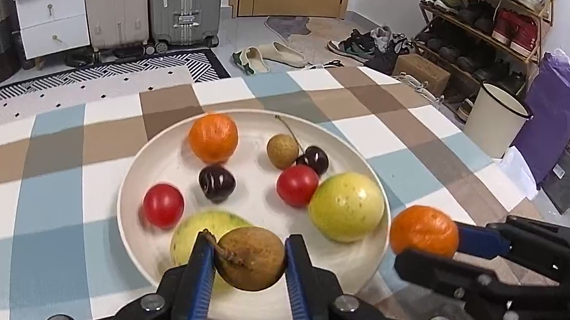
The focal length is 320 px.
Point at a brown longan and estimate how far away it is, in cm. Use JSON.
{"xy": [253, 258], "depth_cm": 10.8}
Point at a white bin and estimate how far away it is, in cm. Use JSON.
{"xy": [496, 120], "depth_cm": 89.6}
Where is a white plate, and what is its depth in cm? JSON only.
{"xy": [156, 168], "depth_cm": 24.9}
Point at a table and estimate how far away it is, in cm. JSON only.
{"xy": [2, 199], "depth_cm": 21.8}
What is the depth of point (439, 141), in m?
0.339
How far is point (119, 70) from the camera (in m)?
1.305
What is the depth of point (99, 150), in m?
0.277
